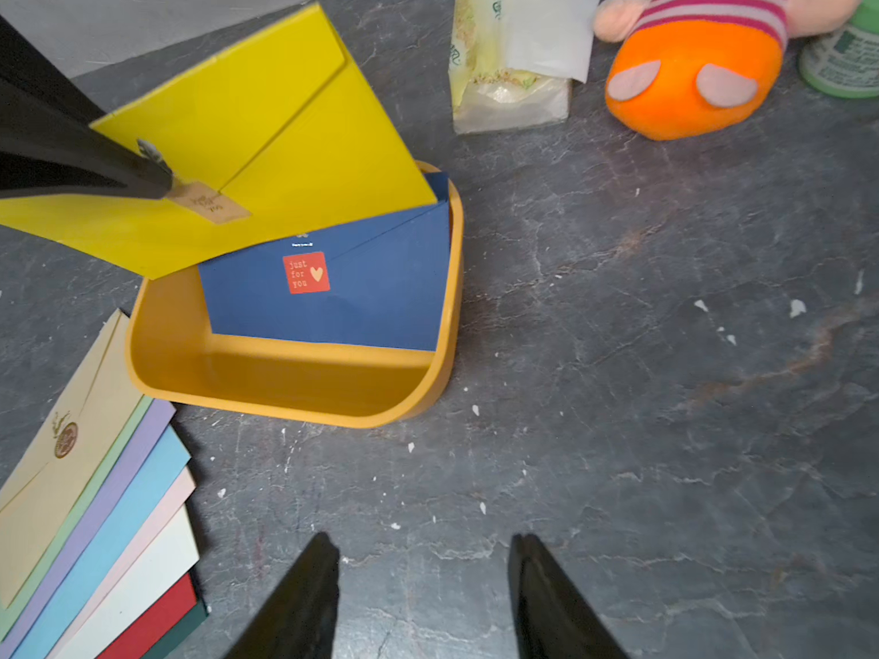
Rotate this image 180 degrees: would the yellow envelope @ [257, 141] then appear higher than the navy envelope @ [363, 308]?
no

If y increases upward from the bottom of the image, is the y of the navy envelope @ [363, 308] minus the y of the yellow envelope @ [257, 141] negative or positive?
negative

